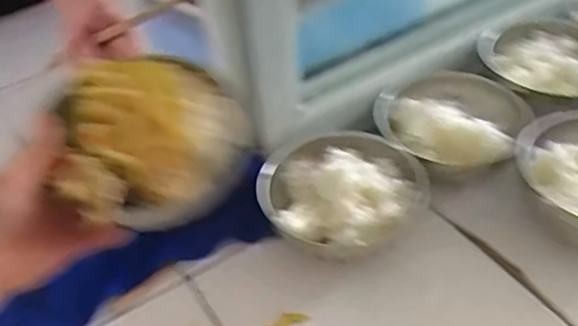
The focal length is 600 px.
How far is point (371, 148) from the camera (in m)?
0.555
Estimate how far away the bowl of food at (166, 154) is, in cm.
44.2
